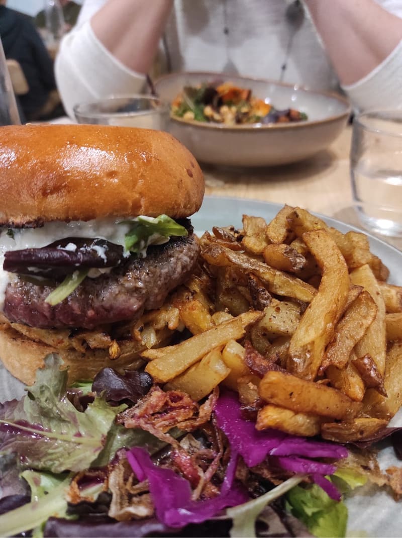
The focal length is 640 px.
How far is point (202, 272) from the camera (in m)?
0.374
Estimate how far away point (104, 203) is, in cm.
32.3
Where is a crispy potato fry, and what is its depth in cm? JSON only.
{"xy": [319, 307], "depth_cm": 31.7}
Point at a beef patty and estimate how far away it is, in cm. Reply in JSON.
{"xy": [107, 290], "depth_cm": 33.1}
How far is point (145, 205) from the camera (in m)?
0.333
